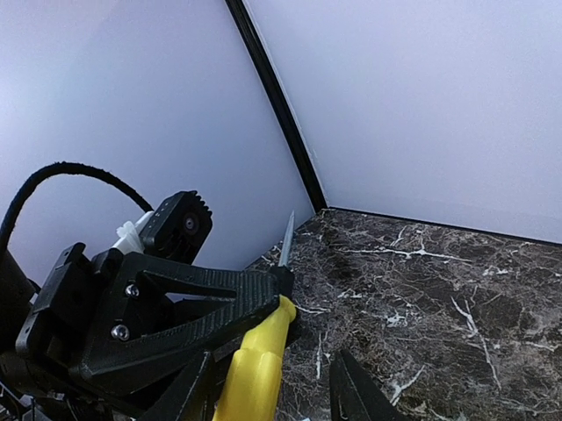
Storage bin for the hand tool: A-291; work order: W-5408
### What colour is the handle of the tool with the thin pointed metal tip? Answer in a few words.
Bright yellow.

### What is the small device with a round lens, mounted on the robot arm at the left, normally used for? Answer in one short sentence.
It is a camera, used for capturing images.

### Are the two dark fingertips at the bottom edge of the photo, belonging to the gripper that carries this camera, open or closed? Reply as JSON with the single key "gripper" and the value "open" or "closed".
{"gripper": "open"}

### Depth to pixel (x=32, y=169), please. In m, please. Leave out the unit.
0.476

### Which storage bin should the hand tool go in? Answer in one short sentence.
The hand tool should go in storage bin A-291.

